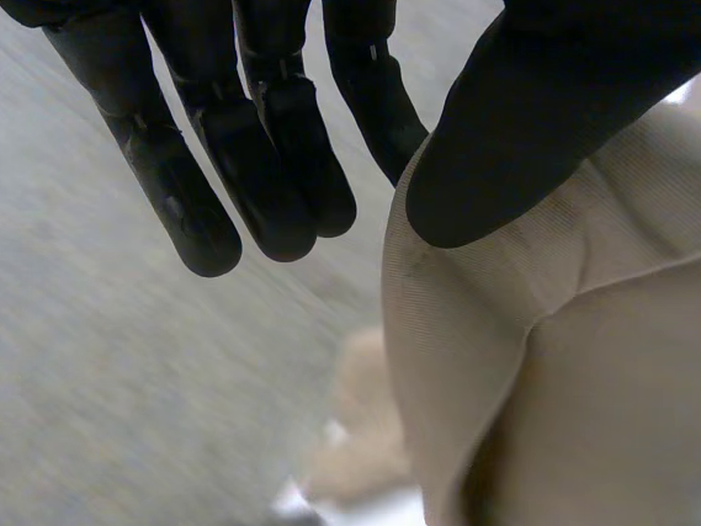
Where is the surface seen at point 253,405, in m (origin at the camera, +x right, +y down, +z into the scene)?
(-0.115, 0.169, 0.569)

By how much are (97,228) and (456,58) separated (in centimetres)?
57.3

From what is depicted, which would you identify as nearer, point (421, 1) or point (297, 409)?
point (297, 409)

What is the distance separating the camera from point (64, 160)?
1.799 ft

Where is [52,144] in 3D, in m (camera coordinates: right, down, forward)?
(-0.346, -0.137, 0.547)

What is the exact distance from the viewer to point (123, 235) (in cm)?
55.5

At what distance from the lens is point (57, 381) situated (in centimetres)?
50.8

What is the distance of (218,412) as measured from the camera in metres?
0.555

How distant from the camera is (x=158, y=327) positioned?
0.550 m

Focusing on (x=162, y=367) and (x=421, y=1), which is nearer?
(x=162, y=367)

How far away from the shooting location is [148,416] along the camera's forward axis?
53.1cm

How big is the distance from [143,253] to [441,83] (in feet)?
1.627

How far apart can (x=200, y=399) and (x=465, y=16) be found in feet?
2.278

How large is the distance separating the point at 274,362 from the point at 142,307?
167 mm

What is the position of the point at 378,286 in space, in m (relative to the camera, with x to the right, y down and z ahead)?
(0.037, 0.031, 0.648)

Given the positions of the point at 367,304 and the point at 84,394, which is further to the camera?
the point at 367,304

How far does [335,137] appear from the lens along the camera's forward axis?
0.664 m

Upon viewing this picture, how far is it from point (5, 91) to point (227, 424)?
46.2 cm

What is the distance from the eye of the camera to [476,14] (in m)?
0.783

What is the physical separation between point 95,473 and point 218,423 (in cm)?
13.5

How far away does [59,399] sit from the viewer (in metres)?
0.506
